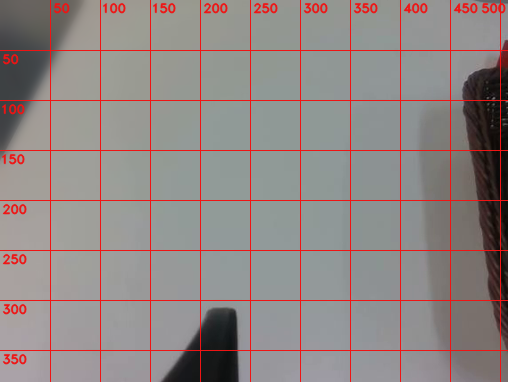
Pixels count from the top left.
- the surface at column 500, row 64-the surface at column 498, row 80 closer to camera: The surface at column 498, row 80
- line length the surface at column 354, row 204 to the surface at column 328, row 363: 15.4 centimetres
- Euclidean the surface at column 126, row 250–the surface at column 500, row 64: 43.8 centimetres
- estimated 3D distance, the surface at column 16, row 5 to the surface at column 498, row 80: 65.5 centimetres
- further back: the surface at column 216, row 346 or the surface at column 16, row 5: The surface at column 16, row 5
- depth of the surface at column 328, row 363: 40.5 centimetres
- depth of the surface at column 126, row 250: 47.2 centimetres
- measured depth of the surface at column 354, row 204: 49.9 centimetres
